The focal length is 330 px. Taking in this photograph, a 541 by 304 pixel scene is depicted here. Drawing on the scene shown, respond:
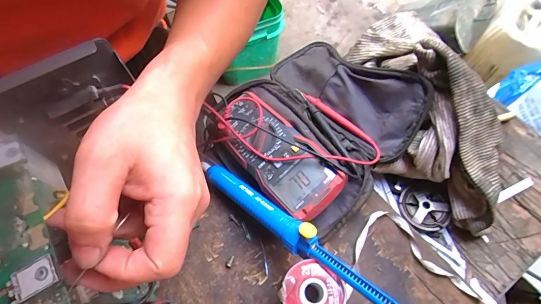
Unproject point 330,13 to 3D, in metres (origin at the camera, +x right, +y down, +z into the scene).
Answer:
(0.318, -0.731, 1.725)

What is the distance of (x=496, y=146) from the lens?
371 mm

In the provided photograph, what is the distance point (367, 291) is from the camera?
297 millimetres

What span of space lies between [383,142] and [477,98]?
112mm

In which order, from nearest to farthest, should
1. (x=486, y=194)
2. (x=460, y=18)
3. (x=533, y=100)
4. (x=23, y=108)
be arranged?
1. (x=23, y=108)
2. (x=486, y=194)
3. (x=533, y=100)
4. (x=460, y=18)

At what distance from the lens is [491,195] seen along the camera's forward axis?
354mm

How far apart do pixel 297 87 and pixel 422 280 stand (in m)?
0.310

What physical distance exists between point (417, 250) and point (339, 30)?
1.479m

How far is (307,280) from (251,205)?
104 mm

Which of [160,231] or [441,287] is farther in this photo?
[441,287]

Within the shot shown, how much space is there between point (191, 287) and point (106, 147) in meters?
0.262

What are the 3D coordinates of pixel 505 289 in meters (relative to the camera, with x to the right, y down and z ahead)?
(0.282, 0.165, 0.380)

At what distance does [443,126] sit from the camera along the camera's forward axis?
0.367 m

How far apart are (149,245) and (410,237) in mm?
323

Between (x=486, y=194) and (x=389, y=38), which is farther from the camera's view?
(x=389, y=38)

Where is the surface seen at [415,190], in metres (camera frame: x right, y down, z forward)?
(0.191, 0.050, 0.422)

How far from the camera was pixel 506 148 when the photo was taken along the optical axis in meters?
0.448

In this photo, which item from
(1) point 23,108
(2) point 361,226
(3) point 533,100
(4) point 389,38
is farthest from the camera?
(3) point 533,100

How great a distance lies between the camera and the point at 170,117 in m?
0.205

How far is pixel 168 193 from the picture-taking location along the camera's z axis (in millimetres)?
181

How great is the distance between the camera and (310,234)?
322 mm

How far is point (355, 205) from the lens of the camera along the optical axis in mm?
389

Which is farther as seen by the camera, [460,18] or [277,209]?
[460,18]
